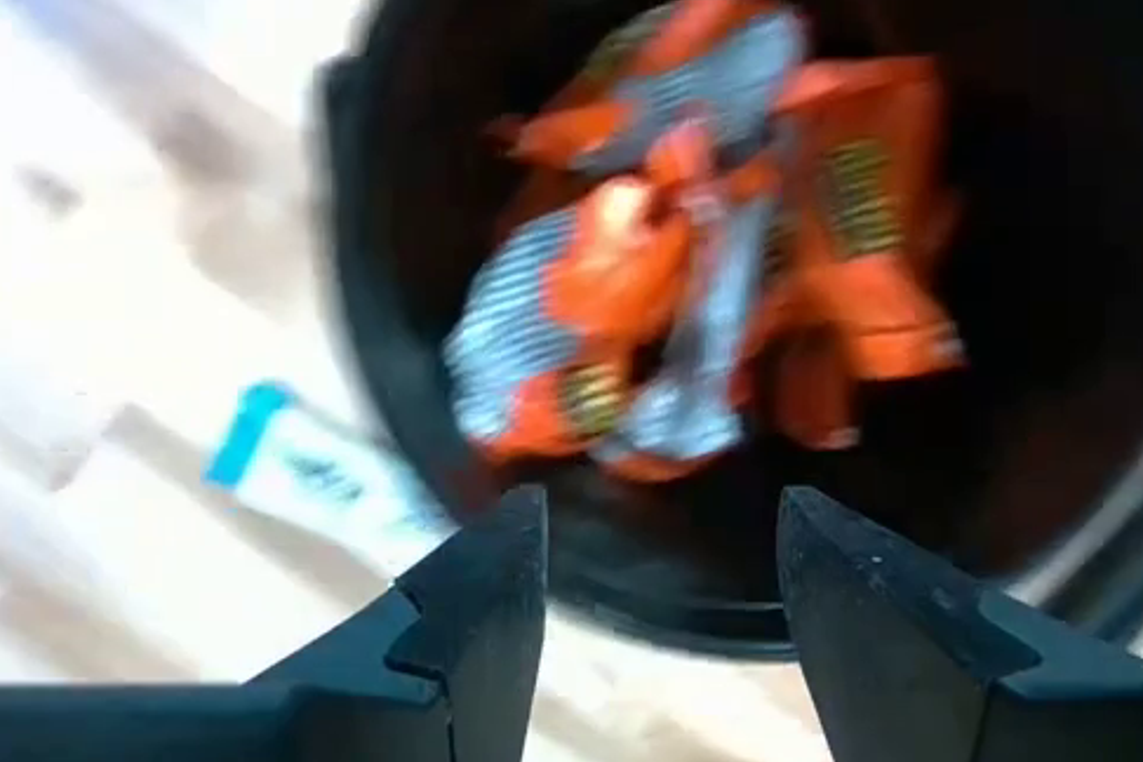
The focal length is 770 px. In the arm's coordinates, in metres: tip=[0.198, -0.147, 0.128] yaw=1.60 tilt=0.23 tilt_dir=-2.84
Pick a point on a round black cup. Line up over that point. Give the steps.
Round black cup: at (1087, 144)
Spot straight below the gripper: (674, 438)
Error right in the image ≈ 0.078 m
Error up in the image ≈ 0.062 m
Image right, in the arm's axes = (cos(yaw), sin(yaw)) = (cos(1.60), sin(1.60)) = (-0.029, 1.000)
Image up, in the arm's axes = (-sin(yaw), cos(yaw)) = (-1.000, -0.029)
Move = error right × image right + error up × image up = 0.078 × (-0.029, 1.000) + 0.062 × (-1.000, -0.029) = (-0.064, 0.076) m
New position = tip + move = (0.198, -0.147) + (-0.064, 0.076) = (0.134, -0.071) m
Distance to move = √((-0.064)² + 0.076²) = 0.099 m
Lined up before the move (within 0.02 m)? 0.099 ≥ 0.02, so no
